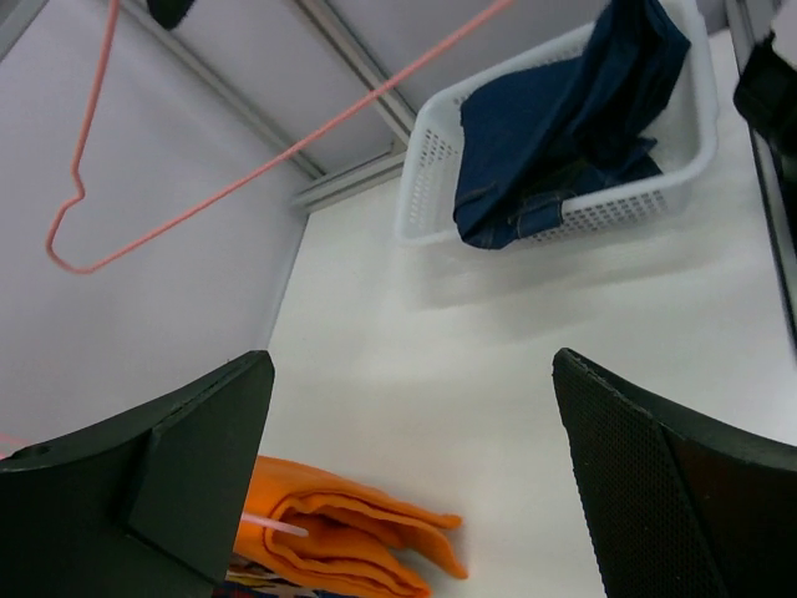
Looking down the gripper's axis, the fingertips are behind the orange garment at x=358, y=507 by 2.2 cm.
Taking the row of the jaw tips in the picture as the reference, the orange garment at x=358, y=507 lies below it.
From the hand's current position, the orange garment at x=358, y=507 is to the left.
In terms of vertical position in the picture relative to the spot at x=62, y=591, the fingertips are further up.
